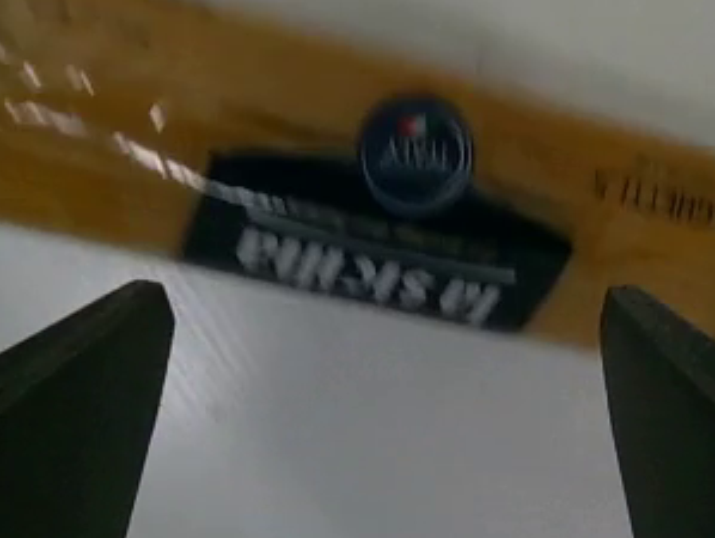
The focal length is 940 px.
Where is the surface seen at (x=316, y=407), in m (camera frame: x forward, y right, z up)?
(0.320, -0.013, -0.046)

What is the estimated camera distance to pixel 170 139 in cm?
23.1

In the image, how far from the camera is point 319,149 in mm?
237

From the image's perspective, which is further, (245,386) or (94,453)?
(245,386)

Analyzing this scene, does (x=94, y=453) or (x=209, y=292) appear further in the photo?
(x=209, y=292)

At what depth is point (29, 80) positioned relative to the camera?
0.729 ft

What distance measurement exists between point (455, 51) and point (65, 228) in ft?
0.379

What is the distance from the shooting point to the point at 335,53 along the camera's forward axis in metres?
0.236

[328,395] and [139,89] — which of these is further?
[328,395]

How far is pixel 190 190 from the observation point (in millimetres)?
238

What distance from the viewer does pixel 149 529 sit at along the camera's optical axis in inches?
13.37

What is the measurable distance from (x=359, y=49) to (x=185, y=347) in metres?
0.117

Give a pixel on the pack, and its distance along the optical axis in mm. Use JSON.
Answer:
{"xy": [350, 190], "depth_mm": 242}

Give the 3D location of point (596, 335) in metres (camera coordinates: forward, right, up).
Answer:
(0.284, 0.073, -0.020)

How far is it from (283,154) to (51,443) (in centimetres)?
13.7

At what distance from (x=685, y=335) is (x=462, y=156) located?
0.135 metres

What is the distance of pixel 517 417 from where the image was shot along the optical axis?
13.01 inches

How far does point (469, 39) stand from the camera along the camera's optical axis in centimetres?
26.1
